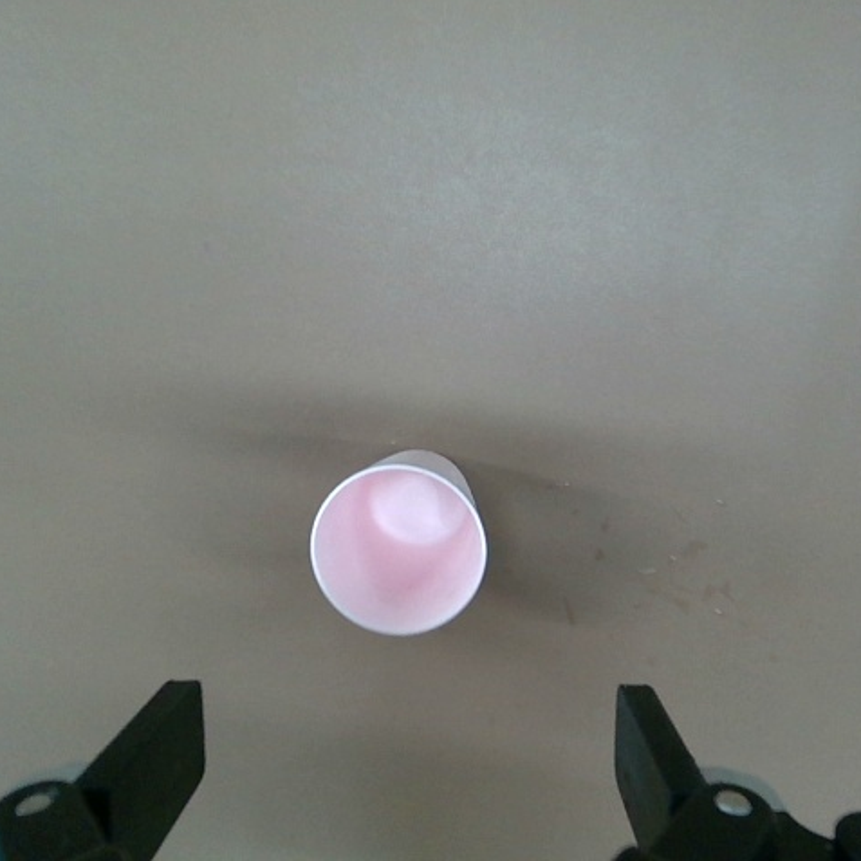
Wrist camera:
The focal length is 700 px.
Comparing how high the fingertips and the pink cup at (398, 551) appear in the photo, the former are lower.
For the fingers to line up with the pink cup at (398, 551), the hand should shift 2.2 cm left.
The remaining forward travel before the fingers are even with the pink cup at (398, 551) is 21.3 cm.
